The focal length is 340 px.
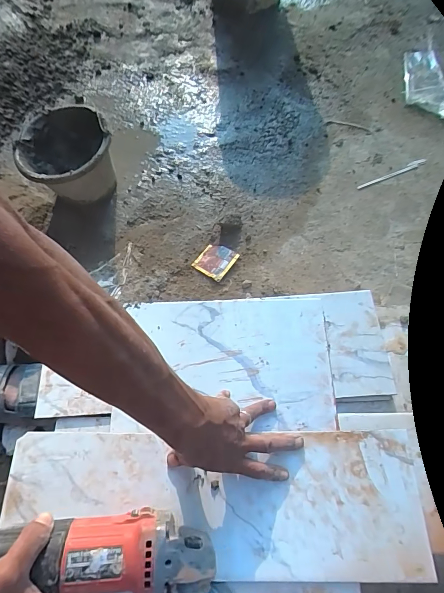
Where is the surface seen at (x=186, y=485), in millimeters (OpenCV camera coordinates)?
(-42, 226, 409)

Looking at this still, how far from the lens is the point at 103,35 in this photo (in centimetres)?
125.9

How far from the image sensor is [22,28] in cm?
124.3

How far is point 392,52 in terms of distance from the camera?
1169 mm

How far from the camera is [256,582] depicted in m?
0.377

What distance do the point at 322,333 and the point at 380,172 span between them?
663 millimetres

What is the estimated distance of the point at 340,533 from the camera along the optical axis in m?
0.389

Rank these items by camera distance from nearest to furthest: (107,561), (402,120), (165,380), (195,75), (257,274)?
1. (165,380)
2. (107,561)
3. (257,274)
4. (402,120)
5. (195,75)

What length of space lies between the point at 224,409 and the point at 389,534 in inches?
9.42

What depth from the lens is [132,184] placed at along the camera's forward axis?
37.24 inches

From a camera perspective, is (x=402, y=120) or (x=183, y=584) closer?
(x=183, y=584)

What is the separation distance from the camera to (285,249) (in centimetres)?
83.8

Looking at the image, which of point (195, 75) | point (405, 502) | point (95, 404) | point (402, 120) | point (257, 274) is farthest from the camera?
point (195, 75)

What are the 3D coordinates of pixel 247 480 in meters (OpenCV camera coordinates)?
(0.031, 0.222, 0.413)

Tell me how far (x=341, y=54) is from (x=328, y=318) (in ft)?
3.729

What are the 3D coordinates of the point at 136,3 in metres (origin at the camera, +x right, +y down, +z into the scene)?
(-0.336, -1.154, 1.347)

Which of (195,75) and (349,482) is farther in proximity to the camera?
(195,75)

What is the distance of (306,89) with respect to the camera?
1.114m

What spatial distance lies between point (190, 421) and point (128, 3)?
63.61 inches

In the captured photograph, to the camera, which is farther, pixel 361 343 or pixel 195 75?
pixel 195 75

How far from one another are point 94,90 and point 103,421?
1124mm

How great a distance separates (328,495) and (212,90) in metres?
1.161

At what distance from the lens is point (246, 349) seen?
48.7cm
